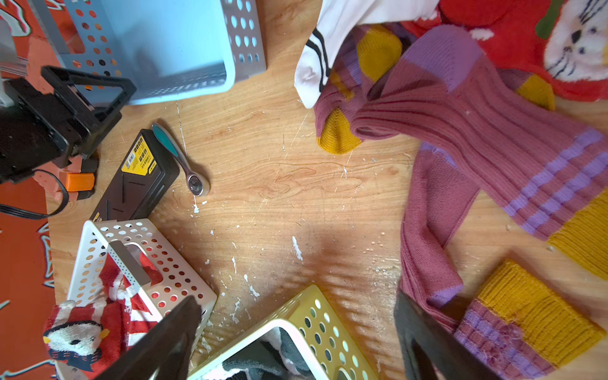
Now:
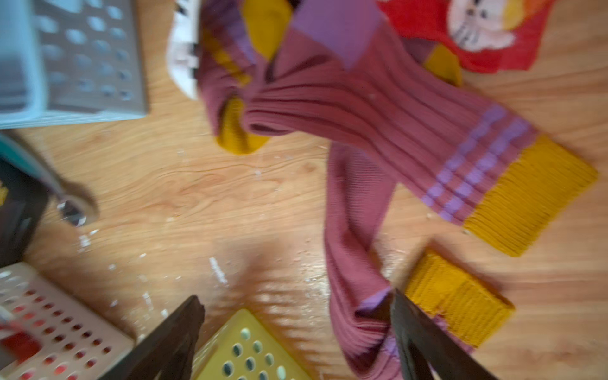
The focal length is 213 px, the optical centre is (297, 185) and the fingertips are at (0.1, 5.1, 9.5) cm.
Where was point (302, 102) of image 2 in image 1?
[408, 113]
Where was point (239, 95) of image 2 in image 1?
[342, 107]
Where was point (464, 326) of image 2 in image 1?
[542, 340]
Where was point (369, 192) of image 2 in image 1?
[449, 196]
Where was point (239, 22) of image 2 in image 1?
[352, 53]
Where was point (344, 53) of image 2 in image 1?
[448, 79]
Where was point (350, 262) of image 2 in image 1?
[426, 253]
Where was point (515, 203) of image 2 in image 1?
out of view
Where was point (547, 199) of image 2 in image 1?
out of view
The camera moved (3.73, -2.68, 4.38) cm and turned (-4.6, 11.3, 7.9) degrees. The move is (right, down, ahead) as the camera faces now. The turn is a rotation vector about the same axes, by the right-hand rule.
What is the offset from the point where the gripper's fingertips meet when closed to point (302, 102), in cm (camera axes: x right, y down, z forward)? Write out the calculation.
In image 1: (408, 113)
Lens distortion: small
Corrected for the turn = (408, 113) rotated by (4.6, -11.3, -7.9) degrees = (350, 88)
Shift in x = 350 - 302 = 48 px
Pixels from centre = 350 - 297 = 53 px
Depth = (focal length × move right - pixels from centre × move ahead) / shift = (213 × 3.73 - 53 × 4.38) / 48 = (794.49 - 232.14) / 48 = 562.35 / 48 = 11.7 cm
Right of the camera ≈ 0.3 cm
Down from the camera ≈ -4.2 cm
Offset = (right, down, depth) - fingertips = (0.3, -4.2, 11.7) - (0.1, 5.1, 9.5) = (0.2, -9.3, 2.2) cm
If I closed now, would that point be between the fingertips? no
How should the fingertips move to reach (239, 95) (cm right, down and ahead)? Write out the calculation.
In image 1: (342, 107)
Lens distortion: small
Corrected for the turn = (342, 107) rotated by (4.6, -11.3, -7.9) degrees = (288, 86)
Shift in x = 288 - 239 = 49 px
Pixels from centre = 288 - 297 = -9 px
Depth = (focal length × move right - pixels from centre × move ahead) / shift = (213 × 3.73 - (-9) × 4.38) / 49 = (794.49 - (-39.42)) / 49 = 833.91 / 49 = 17.0 cm
Right of the camera ≈ -4.6 cm
Down from the camera ≈ -6.7 cm
Offset = (right, down, depth) - fingertips = (-4.6, -6.7, 17.0) - (0.1, 5.1, 9.5) = (-4.7, -11.8, 7.5) cm
If I closed now, would that point be between the fingertips? no
